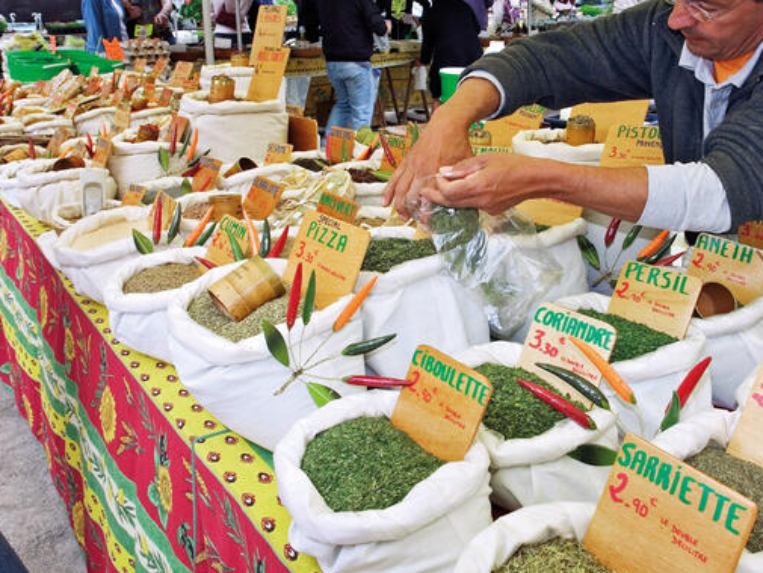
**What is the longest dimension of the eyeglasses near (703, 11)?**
Approximately 0.4 ft.

